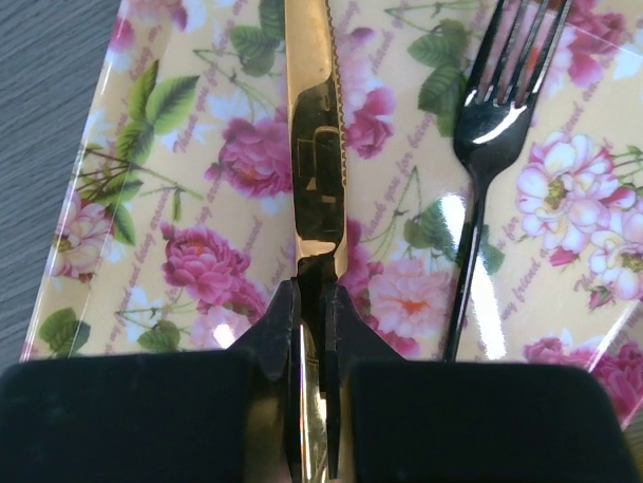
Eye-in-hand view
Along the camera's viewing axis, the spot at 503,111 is 13.5 centimetres out.
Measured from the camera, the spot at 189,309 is 16.3 centimetres away.
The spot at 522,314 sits 15.1 centimetres from the camera.
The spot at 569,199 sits 14.1 centimetres from the camera.
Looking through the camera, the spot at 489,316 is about 15.2 centimetres away.
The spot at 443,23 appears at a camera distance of 13.4 centimetres.
